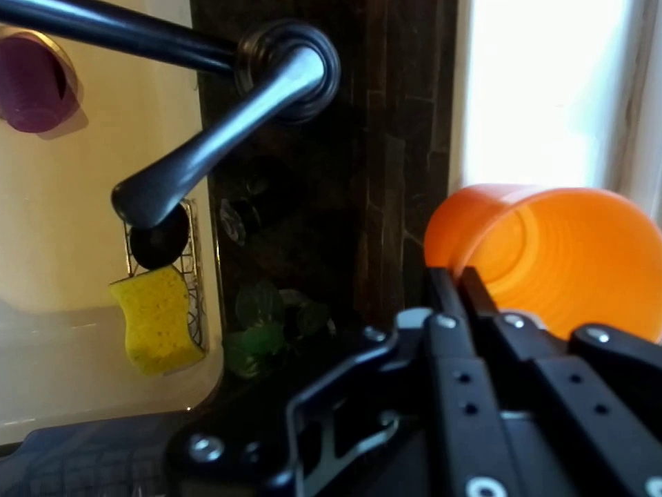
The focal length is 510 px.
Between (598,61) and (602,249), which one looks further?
(598,61)

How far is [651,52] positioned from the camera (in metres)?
0.234

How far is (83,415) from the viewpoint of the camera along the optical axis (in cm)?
55.4

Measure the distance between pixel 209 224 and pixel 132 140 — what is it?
8.81 inches

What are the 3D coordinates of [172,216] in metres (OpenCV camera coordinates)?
(-0.176, -0.036, 0.572)

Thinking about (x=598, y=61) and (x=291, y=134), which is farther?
(x=291, y=134)

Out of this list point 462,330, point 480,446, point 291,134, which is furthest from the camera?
point 291,134

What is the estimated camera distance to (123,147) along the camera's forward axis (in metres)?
0.661

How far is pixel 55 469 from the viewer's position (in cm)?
51.1

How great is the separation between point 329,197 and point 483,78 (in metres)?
0.297

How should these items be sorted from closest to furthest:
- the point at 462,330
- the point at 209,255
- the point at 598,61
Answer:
the point at 462,330 < the point at 598,61 < the point at 209,255

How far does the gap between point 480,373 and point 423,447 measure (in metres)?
0.020

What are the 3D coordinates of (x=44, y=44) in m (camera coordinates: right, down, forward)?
(-0.333, -0.238, 0.610)

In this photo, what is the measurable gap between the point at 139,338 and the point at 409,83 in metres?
0.406

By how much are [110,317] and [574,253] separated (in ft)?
2.152

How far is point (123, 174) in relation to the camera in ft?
2.202

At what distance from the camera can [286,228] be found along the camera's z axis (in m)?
0.515

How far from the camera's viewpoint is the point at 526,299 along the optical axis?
212 millimetres

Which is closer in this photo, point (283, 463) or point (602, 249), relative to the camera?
point (283, 463)

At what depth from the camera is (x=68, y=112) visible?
2.089 ft

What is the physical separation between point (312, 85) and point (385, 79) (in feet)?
0.577

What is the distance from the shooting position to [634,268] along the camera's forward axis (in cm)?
18.2

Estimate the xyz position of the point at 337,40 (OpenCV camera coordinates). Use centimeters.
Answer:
(0.6, -18.7, 45.7)
